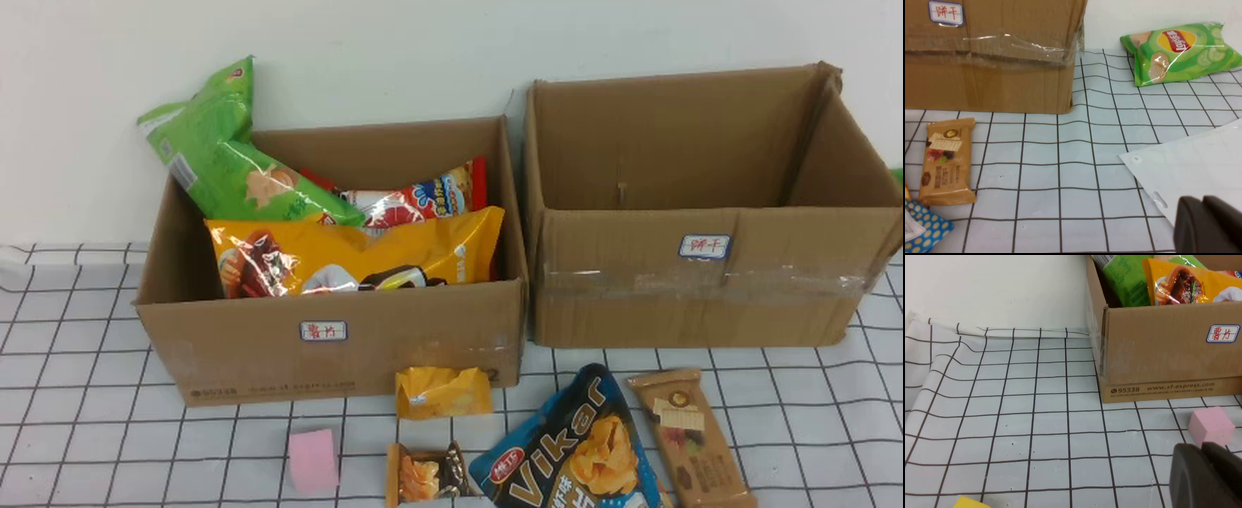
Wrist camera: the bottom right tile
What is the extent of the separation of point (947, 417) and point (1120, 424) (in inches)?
9.58

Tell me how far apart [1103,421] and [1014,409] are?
0.13 m

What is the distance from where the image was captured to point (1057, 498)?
0.35 m

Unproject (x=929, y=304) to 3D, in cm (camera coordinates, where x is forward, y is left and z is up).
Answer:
(58.8, 26.1, 15.0)

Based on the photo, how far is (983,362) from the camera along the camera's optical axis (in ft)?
1.83

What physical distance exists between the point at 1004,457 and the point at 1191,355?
269mm

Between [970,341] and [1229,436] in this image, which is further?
[970,341]

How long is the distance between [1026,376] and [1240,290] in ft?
1.07

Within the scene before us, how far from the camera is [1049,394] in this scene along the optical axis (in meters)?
0.49

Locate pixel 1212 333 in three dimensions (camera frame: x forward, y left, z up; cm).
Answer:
(38.9, -17.1, 6.3)

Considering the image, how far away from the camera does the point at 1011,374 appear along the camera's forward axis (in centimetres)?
53.1

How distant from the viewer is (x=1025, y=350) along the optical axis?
1.920ft

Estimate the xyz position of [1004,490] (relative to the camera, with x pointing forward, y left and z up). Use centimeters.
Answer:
(36.2, 7.6, -11.9)

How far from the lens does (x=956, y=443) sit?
0.42m

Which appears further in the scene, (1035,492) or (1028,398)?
(1028,398)

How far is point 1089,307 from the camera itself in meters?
0.53

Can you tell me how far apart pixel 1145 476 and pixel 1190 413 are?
0.420 feet

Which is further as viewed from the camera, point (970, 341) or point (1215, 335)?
point (970, 341)

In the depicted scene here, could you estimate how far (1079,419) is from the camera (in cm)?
44.6

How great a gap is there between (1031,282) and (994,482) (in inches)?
14.10

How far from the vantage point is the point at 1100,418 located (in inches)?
17.57
